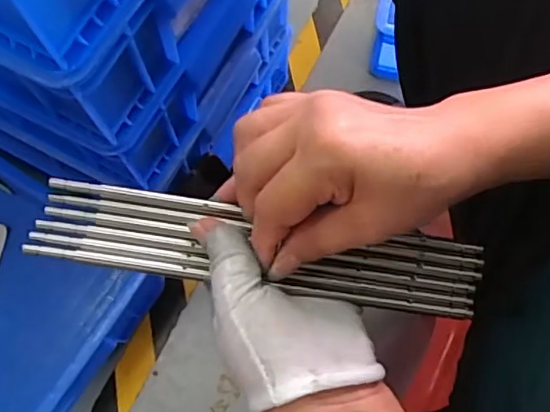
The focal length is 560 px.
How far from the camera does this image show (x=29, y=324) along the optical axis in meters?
0.69

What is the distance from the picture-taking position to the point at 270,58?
69.4 centimetres

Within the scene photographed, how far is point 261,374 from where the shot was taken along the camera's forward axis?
26.5 cm

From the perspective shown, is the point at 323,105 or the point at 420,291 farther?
the point at 420,291

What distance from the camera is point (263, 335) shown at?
0.892 feet

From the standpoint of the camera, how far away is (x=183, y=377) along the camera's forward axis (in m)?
0.67

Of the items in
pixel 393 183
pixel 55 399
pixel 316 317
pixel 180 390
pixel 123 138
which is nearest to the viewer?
pixel 393 183

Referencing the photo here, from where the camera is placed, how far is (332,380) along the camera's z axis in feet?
0.87

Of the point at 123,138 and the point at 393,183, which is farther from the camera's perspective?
the point at 123,138

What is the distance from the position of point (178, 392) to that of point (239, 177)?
45.1 cm

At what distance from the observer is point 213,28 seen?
1.627ft

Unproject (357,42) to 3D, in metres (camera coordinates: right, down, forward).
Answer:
(0.120, -0.237, 0.819)

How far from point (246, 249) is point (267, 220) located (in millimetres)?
30

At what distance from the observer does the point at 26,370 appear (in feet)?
2.19

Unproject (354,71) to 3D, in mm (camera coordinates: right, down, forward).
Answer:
(114, -194, 811)

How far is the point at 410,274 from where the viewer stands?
33.0 cm

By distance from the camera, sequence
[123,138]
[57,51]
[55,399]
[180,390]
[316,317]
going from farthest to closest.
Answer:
1. [180,390]
2. [55,399]
3. [123,138]
4. [57,51]
5. [316,317]

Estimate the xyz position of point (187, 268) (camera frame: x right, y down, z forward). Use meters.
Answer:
(-0.049, 0.035, 0.315)

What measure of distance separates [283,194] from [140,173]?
29.0 cm

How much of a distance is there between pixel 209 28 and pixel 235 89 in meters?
0.11

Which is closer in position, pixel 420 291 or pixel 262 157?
pixel 262 157

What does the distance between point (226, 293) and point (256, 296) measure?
0.01 m

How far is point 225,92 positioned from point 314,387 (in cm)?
38.9
